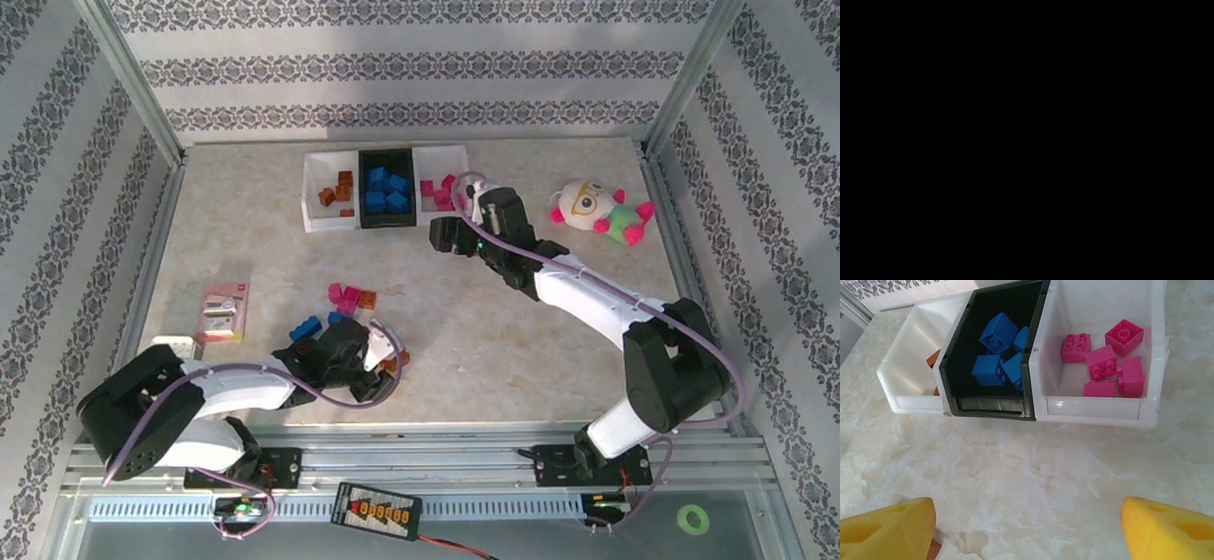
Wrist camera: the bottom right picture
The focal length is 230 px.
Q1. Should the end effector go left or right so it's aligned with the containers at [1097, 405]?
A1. right

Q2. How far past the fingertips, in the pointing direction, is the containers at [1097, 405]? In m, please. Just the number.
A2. 0.142

